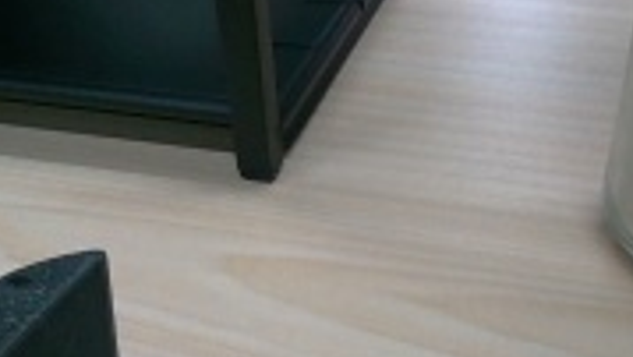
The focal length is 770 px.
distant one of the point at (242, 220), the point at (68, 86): The point at (68, 86)
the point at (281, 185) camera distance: 11.2 inches
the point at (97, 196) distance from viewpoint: 11.2 inches
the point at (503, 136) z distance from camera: 12.0 inches
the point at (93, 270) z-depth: 3.5 inches
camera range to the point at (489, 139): 11.9 inches
